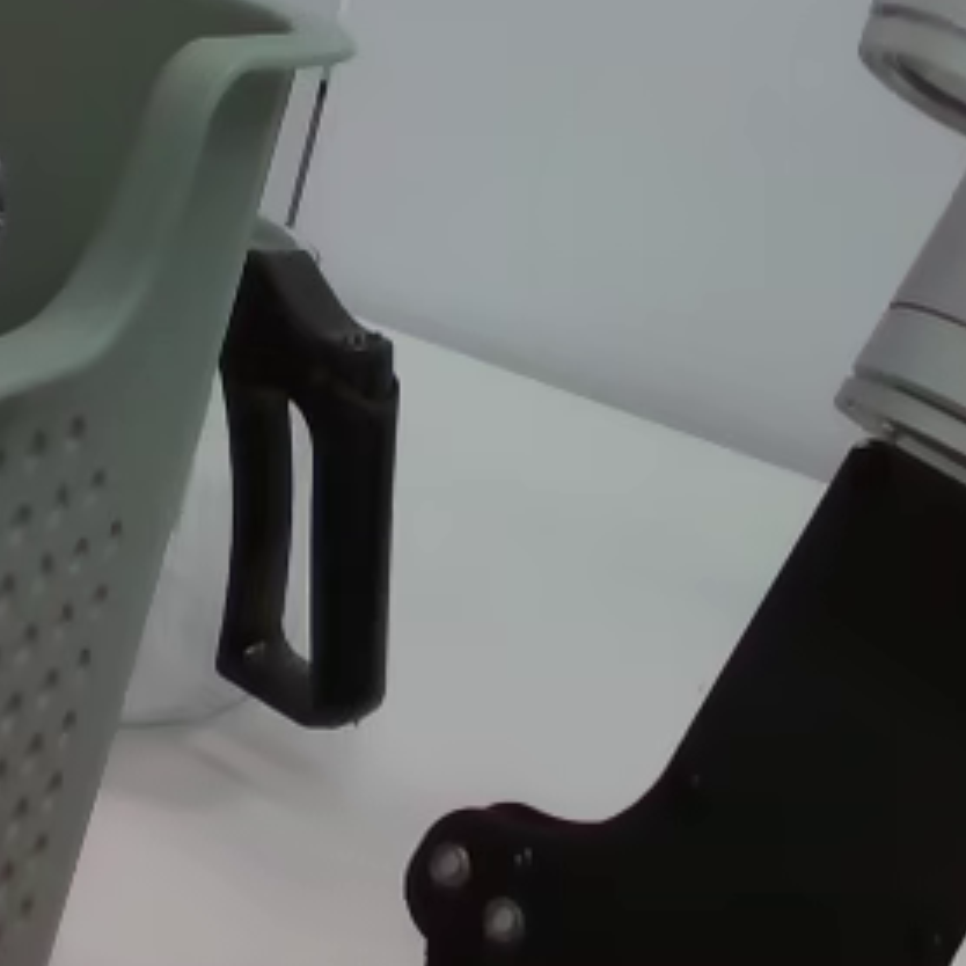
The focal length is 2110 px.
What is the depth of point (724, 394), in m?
0.91
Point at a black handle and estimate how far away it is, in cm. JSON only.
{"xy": [293, 352], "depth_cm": 48.0}
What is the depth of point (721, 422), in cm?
91.2
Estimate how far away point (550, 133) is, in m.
0.92
